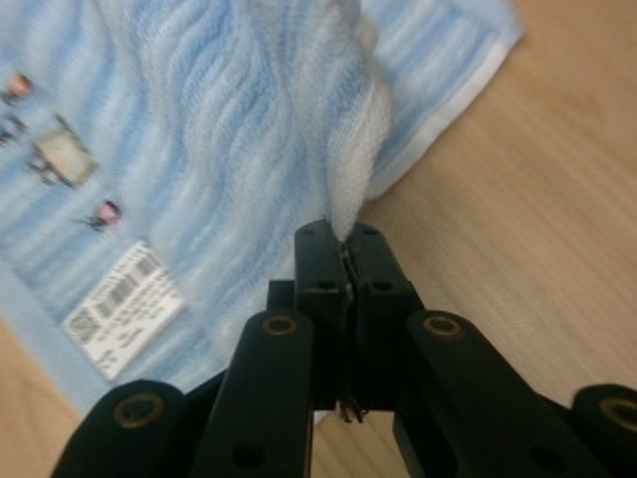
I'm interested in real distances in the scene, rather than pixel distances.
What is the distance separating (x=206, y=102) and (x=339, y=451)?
13.1cm

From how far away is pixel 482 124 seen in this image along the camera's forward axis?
0.170 metres

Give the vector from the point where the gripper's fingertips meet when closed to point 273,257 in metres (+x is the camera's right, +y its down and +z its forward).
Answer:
(-0.017, 0.000, 0.034)

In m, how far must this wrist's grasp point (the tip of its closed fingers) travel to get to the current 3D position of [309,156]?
0.045

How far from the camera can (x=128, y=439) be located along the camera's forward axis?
0.168 ft

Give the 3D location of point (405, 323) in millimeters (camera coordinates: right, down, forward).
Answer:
(15, 15, 76)

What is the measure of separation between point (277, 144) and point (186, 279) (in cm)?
5.8

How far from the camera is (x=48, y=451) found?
0.453ft

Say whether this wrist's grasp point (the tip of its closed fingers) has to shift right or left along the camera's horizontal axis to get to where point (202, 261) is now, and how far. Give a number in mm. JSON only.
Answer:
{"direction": "left", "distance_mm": 43}

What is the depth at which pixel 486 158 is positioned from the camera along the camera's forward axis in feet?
0.553

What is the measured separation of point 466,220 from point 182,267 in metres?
0.105

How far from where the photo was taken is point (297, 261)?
89 millimetres

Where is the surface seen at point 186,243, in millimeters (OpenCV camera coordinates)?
(-48, 2, 153)

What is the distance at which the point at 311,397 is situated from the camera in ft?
0.196

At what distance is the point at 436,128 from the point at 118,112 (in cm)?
12.2

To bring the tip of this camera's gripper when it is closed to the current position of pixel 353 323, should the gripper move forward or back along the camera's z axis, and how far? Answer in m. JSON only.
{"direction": "back", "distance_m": 0.028}

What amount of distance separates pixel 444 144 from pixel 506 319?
68mm

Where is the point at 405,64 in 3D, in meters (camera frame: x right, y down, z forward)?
(0.034, -0.069, 0.172)

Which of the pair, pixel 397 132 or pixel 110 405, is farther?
pixel 397 132

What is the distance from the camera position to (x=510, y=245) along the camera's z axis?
16.4 centimetres

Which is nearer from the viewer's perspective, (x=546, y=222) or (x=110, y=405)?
(x=110, y=405)

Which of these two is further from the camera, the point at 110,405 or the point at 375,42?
the point at 375,42

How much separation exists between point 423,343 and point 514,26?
162mm

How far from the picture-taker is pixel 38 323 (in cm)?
14.4

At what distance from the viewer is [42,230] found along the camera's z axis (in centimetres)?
14.9
